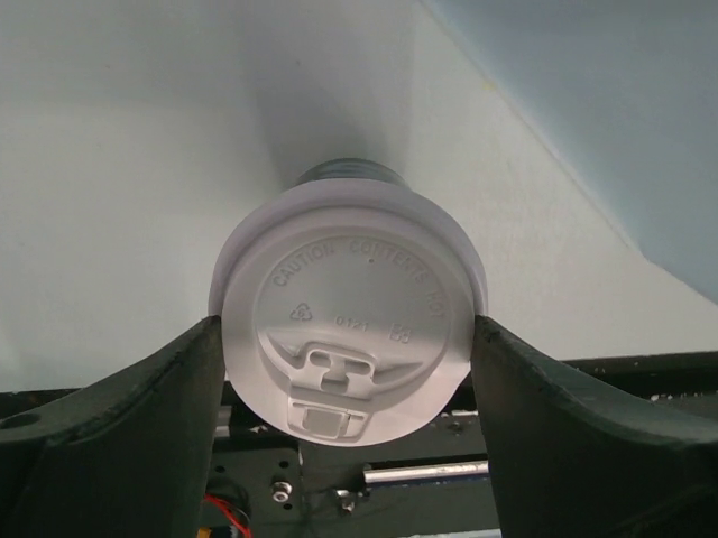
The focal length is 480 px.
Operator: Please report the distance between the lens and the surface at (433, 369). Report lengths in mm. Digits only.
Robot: 145
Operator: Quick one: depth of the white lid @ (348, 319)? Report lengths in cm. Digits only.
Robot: 14.0
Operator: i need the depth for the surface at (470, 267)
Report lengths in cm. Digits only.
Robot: 13.9
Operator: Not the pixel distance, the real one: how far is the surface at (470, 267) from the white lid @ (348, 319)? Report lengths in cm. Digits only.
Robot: 3.8
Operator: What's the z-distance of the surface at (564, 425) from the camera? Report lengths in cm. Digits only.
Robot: 8.2
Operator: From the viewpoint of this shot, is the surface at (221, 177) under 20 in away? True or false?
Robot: True.
